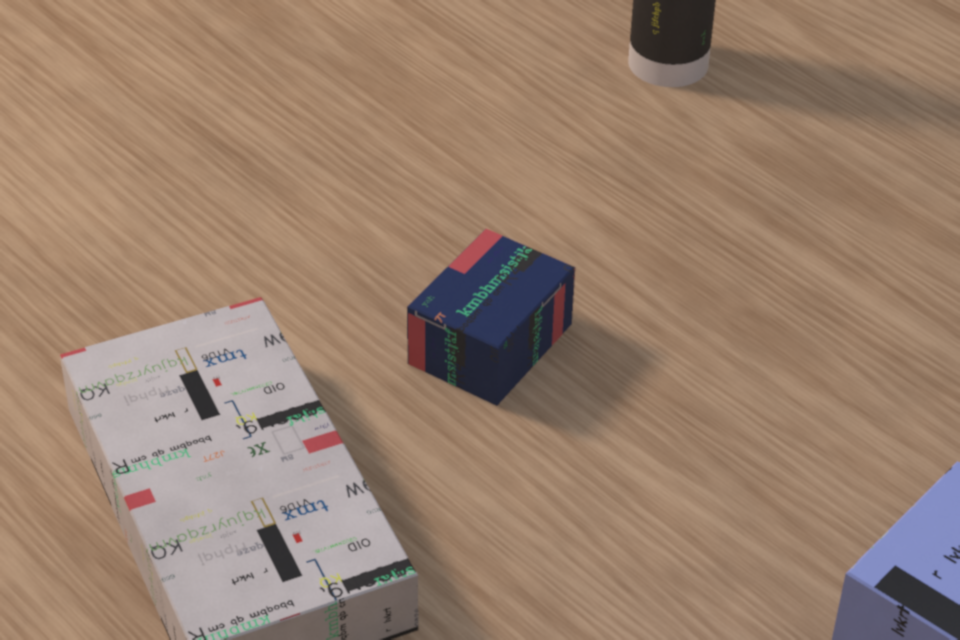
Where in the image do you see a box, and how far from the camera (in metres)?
(237, 485), 0.873 metres

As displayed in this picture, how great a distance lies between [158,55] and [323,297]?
8.66 inches

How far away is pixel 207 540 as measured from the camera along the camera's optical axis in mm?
850

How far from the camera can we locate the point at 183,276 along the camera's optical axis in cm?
102.1

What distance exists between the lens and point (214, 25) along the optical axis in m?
1.175

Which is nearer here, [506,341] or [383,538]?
[383,538]

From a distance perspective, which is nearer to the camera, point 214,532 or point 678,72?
point 214,532

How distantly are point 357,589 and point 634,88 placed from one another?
406 millimetres

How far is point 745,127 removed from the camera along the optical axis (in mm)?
1115

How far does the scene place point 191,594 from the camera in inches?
32.67

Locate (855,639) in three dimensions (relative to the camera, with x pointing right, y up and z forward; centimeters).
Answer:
(12.7, -10.8, 70.9)

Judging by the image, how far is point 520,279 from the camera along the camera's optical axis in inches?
38.07

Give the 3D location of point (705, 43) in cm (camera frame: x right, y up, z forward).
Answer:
(12.1, 14.9, 113.0)

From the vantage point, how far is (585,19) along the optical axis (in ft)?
3.888

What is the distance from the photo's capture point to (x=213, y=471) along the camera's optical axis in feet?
2.881

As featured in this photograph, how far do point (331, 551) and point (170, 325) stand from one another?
0.505 ft

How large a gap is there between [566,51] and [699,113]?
0.291 ft
